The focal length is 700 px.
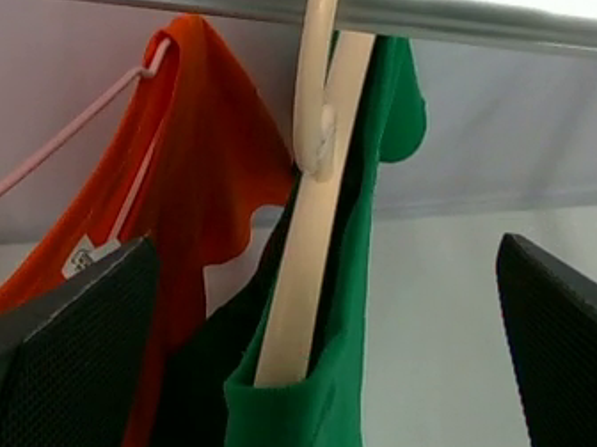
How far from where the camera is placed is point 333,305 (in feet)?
0.644

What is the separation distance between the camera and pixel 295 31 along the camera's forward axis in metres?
0.480

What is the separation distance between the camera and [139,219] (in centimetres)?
35.9

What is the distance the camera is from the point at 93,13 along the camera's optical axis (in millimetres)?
458

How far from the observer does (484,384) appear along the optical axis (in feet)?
2.039

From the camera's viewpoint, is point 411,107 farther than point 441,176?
No

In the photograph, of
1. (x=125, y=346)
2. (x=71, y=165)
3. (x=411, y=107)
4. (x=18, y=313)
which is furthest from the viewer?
(x=71, y=165)

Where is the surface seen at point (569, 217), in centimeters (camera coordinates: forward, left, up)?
(70.9, -28.2, 0.7)

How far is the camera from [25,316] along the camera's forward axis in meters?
0.103

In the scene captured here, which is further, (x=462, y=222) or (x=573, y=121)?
(x=462, y=222)

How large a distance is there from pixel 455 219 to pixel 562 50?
22.83 inches

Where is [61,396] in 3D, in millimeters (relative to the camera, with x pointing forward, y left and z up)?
(101, 33, -24)

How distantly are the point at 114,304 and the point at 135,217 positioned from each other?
23.4cm

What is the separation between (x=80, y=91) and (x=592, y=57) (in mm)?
452

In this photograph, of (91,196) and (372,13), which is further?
(91,196)

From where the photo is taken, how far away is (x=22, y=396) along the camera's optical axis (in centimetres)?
8.9

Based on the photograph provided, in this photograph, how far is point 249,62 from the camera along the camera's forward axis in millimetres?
506

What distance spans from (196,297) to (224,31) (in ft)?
0.706

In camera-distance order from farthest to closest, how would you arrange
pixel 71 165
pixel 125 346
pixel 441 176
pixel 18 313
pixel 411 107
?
pixel 441 176
pixel 71 165
pixel 411 107
pixel 125 346
pixel 18 313

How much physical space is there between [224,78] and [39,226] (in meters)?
0.323

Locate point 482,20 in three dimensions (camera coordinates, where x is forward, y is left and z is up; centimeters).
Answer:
(13.4, -3.7, 4.0)

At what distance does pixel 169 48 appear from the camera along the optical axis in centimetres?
35.4

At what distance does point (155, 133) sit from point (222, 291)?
1.023 ft
